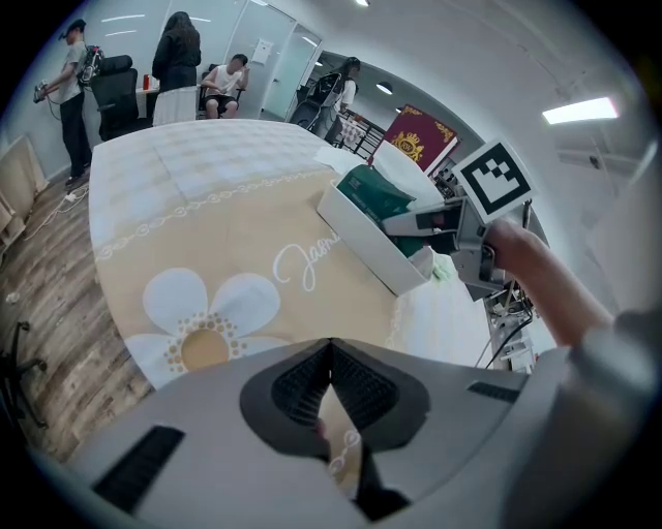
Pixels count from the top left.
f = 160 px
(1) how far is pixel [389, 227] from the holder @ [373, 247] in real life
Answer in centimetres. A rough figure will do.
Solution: 4 centimetres
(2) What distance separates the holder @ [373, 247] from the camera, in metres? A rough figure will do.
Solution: 0.23 metres
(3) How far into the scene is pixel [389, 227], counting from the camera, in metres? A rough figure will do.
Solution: 0.21 metres
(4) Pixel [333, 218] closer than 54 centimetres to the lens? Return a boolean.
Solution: true
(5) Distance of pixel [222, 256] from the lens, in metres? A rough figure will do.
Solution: 0.15 metres
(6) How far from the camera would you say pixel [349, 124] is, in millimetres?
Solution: 2160 millimetres
